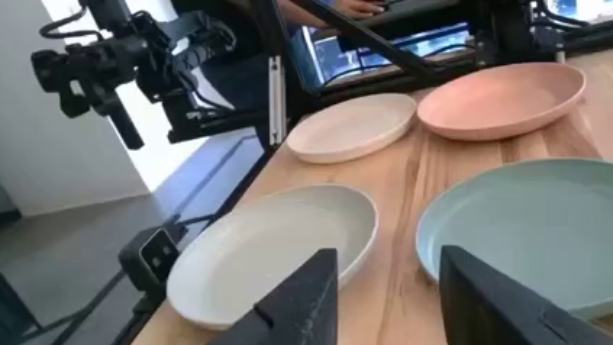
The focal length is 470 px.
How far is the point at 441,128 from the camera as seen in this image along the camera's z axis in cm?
53.4

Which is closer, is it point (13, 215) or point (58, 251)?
point (58, 251)

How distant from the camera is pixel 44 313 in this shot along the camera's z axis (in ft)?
7.606

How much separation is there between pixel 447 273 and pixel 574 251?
28.3 centimetres

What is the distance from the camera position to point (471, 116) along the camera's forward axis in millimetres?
591

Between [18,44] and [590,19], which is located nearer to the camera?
[590,19]

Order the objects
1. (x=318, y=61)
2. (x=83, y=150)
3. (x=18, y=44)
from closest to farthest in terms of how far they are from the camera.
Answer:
(x=318, y=61) < (x=18, y=44) < (x=83, y=150)

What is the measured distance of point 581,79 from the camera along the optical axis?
0.524m

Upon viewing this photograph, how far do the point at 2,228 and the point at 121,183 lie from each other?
1.227 meters

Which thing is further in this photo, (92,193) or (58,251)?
(92,193)

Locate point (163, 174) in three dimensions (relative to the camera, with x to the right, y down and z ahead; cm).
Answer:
(-101.2, 1.8, 342.7)

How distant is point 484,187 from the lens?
0.420 metres

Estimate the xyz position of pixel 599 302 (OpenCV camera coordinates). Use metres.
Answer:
(0.170, 0.075, 0.255)

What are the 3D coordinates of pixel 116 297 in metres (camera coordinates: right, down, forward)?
(-0.869, 0.579, 2.208)

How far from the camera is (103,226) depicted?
3066 millimetres

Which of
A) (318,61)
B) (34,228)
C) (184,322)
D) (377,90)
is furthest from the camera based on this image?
(34,228)

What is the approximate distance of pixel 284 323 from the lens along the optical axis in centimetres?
6.7

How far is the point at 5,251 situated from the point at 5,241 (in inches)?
9.67

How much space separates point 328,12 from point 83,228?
9.535 ft

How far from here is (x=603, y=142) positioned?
1.421ft

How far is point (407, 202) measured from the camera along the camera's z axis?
46.0 centimetres

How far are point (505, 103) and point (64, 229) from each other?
129.42 inches

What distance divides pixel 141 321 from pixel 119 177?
9.880ft
